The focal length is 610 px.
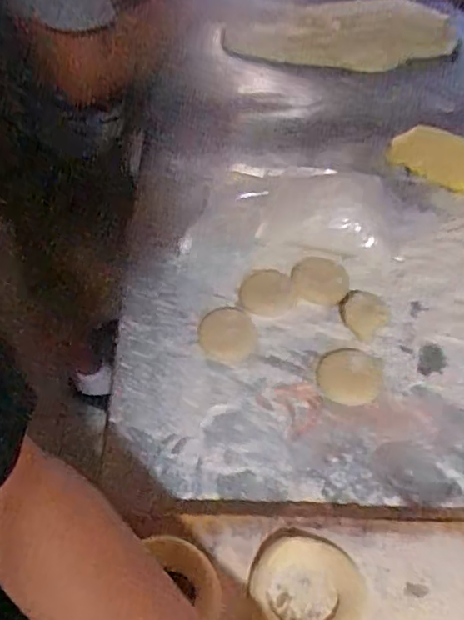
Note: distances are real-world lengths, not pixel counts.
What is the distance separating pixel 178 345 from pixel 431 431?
24.3 centimetres

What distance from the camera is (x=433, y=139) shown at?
0.729 m

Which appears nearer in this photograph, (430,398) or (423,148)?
(430,398)

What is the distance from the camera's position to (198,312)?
0.600 meters

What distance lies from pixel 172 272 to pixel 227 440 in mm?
197

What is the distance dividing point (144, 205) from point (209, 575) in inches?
14.42

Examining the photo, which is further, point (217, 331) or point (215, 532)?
point (217, 331)

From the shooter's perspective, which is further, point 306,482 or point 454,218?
point 454,218

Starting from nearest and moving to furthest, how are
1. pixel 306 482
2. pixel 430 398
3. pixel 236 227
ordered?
1. pixel 306 482
2. pixel 430 398
3. pixel 236 227

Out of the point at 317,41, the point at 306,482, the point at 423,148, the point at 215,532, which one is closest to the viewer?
the point at 215,532

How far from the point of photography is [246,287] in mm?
625

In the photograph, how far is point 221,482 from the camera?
495 millimetres

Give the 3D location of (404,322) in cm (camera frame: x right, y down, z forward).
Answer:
(17.0, 1.2, 59.8)

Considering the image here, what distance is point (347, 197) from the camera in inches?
25.38

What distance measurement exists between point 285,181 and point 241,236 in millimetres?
74

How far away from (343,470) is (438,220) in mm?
310

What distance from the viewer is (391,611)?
412 millimetres

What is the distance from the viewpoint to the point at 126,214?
62.9 cm

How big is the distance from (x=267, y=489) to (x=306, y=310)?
7.48 inches

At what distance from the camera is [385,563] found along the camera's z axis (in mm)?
430

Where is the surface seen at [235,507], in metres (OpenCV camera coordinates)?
(0.003, 0.157, 0.473)

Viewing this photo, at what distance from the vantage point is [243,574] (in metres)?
0.423

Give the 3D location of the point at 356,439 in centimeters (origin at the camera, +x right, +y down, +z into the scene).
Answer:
(10.9, 11.3, 52.6)
